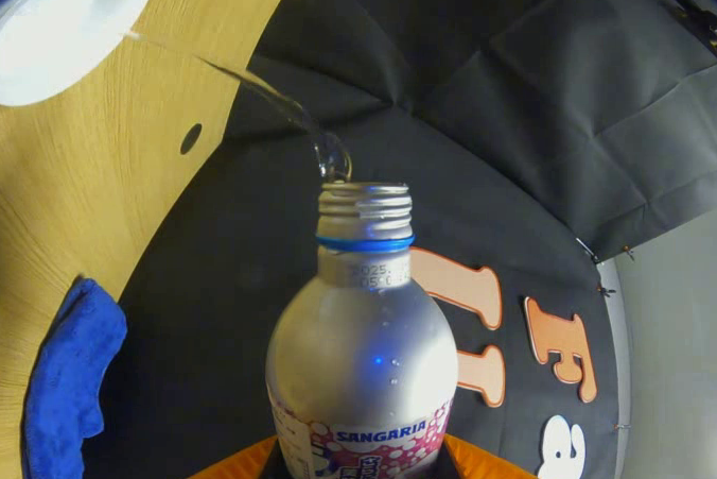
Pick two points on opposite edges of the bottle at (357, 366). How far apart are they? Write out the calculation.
True size ~ 5.4 cm
Edge pixels: (266, 366), (456, 366)
Size in the image = 456 - 266 = 190 px
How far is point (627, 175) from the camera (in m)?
0.801
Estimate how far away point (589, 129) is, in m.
0.688
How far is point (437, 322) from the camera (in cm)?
9.4
